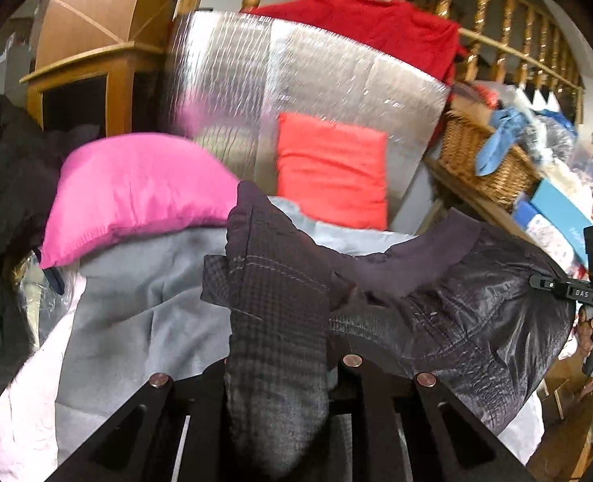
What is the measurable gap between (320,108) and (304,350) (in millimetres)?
851

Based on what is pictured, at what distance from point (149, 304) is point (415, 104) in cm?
103.6

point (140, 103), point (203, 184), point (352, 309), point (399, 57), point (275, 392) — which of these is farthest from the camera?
point (399, 57)

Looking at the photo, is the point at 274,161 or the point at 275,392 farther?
the point at 274,161

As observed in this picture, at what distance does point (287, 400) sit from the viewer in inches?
2.33

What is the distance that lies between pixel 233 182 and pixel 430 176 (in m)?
0.965

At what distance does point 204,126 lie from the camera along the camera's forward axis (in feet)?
2.409

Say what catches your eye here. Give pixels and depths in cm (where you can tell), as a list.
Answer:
- red pillow [329, 168]: 75.9 cm
- wicker basket [461, 144]: 65.4 cm
- silver foil panel [310, 69]: 66.1 cm
- pink pillow [138, 192]: 29.9 cm
- large dark shiny jacket [468, 316]
- grey blanket [130, 319]: 32.2 cm

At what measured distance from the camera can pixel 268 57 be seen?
2.009 ft

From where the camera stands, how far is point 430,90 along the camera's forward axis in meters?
0.712

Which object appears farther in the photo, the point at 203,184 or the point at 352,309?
the point at 203,184

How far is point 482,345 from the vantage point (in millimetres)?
145

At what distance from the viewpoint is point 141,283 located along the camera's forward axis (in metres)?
0.379

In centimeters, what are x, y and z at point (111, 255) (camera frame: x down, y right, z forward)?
(2.2, -33.6, 35.0)

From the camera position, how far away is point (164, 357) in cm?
29.5

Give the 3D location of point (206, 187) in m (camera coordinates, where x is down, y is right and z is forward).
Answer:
(-0.091, -0.151, 0.387)

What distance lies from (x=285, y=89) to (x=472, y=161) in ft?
2.163

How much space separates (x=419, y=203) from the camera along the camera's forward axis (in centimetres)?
110.4
